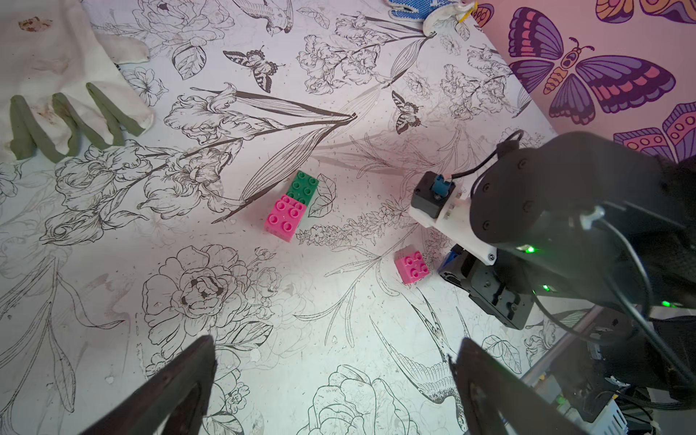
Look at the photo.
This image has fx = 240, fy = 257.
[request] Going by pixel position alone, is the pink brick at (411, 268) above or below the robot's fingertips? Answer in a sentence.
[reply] The pink brick at (411, 268) appears above the robot's fingertips in the picture.
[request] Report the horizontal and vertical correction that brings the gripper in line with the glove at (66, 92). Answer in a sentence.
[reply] Move 31.8cm to the left and 7.7cm up to align with the glove at (66, 92).
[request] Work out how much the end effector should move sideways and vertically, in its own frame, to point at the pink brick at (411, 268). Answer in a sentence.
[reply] To line the gripper up with the pink brick at (411, 268) in its own frame, it should move 9.8cm to the right and 11.5cm down.
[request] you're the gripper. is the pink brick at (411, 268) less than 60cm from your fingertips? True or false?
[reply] True
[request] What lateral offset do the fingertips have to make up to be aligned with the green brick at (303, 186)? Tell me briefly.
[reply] About 4.3cm to the left, I think.
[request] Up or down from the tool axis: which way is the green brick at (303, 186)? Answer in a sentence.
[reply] For pointing at the green brick at (303, 186), the required vertical shift in the gripper frame is down.
